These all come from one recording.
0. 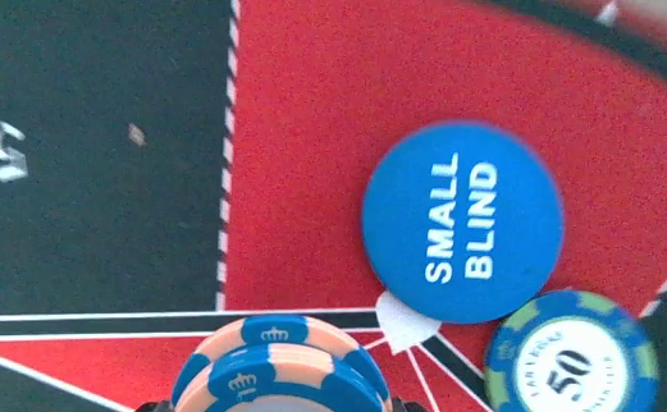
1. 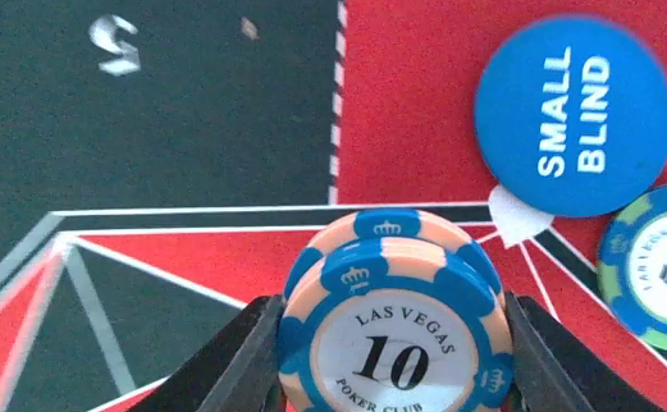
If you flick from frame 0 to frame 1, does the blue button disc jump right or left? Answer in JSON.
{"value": "right"}
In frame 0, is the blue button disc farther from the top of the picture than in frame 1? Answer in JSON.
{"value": "yes"}
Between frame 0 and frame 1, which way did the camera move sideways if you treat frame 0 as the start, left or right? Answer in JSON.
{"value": "left"}
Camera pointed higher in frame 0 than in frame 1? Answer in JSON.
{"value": "yes"}
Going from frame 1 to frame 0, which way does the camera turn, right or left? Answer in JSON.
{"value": "right"}
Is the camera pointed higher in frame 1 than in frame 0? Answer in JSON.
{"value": "no"}
